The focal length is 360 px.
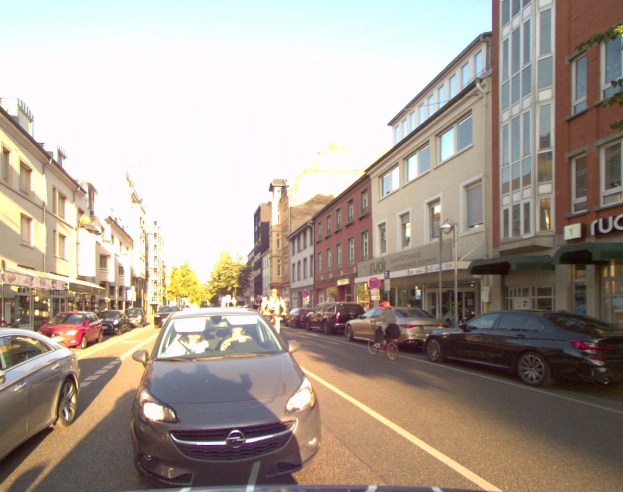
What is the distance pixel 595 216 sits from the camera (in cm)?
1149

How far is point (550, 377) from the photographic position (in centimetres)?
693

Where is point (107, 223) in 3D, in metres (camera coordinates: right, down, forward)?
(-20.37, -2.41, 33.82)

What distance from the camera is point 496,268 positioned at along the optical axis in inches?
545

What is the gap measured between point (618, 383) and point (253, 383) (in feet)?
20.5

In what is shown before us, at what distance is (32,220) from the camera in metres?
18.1

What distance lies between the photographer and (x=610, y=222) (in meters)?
11.1

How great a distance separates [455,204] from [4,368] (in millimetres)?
16869

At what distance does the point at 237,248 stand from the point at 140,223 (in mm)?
15559

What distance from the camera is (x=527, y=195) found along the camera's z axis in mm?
13130

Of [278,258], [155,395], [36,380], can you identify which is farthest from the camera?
[278,258]

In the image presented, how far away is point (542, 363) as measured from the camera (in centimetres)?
709

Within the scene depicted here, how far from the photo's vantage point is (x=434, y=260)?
1595cm

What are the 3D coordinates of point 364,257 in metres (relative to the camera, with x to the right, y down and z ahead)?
(3.26, 0.92, 25.43)

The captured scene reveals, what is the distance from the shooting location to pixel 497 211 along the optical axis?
1471cm

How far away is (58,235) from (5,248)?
21.5 ft

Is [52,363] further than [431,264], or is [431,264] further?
[431,264]

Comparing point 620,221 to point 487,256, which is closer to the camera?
point 620,221

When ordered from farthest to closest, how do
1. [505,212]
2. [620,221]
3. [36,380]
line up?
[505,212]
[620,221]
[36,380]

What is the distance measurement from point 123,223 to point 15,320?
27349mm

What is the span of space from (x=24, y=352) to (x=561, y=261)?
39.4ft

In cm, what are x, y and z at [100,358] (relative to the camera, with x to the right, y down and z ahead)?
(-694, 361, 1046)

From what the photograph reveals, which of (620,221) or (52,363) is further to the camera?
(620,221)
